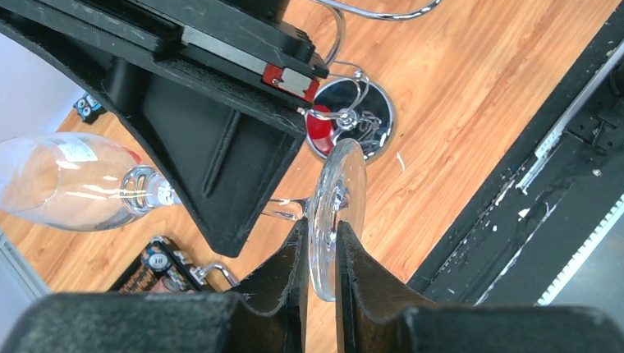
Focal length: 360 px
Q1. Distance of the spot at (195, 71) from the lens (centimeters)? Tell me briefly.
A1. From the viewpoint of this photo, the spot at (195, 71) is 11.6 cm away.

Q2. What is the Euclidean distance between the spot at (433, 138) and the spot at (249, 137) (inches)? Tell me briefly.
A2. Measured in 3D, the distance from the spot at (433, 138) to the spot at (249, 137) is 17.2 in.

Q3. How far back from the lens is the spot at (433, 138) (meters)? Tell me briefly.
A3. The range from the camera to the spot at (433, 138) is 0.523 m.

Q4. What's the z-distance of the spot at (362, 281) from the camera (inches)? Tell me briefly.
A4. The distance from the camera to the spot at (362, 281) is 3.3 in.

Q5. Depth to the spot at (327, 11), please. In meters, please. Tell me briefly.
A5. The spot at (327, 11) has a depth from the camera of 0.616 m.

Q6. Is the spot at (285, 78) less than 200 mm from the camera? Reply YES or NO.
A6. YES

